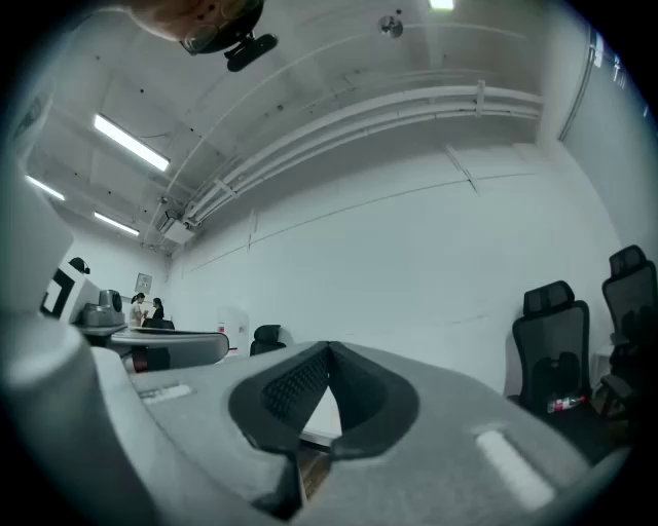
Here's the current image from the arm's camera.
Along the camera's viewing axis, the spot at pixel <417, 148> is 1.35 m out.
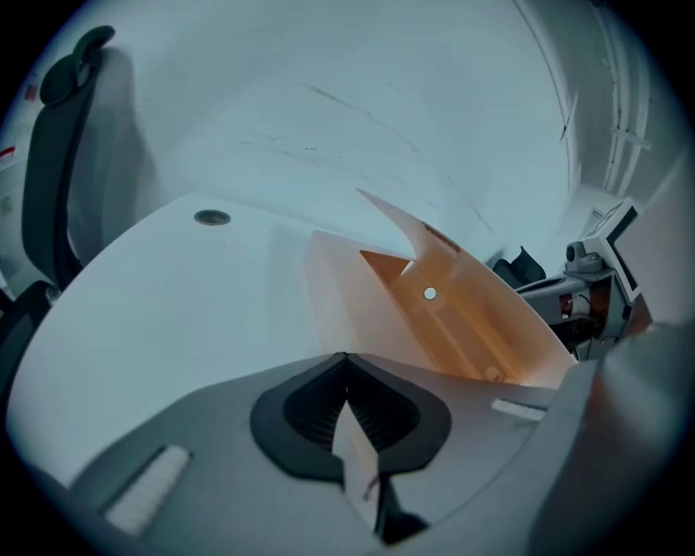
Along the camera's viewing axis, the spot at pixel <250, 186> is 0.33 m out.
